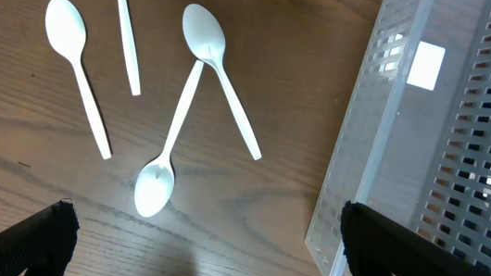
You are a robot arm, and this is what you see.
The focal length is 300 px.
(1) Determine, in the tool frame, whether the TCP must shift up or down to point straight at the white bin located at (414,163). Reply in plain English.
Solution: To aim directly at the white bin located at (414,163), the end effector must shift, in its own frame, down.
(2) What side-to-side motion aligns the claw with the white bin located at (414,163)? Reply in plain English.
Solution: The side offset from the fingertips to the white bin works out to 217 millimetres to the right.
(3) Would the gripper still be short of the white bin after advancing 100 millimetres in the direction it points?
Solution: Yes
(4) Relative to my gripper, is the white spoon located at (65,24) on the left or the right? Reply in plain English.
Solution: Relative to the end effector, the white spoon located at (65,24) falls on the left.
